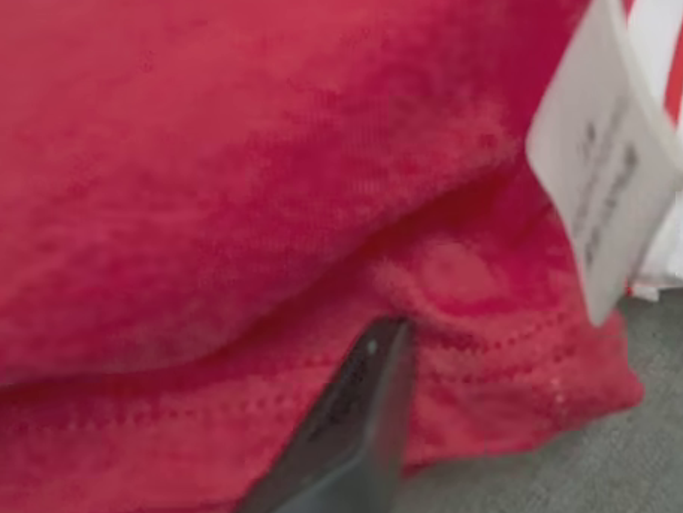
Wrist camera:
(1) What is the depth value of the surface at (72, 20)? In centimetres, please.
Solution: About 11.2cm
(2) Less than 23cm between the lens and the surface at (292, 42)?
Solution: Yep
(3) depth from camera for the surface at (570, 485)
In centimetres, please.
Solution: About 12.4cm
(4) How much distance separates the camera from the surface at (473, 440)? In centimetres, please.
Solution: About 12.2cm
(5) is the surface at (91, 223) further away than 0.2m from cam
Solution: Nope
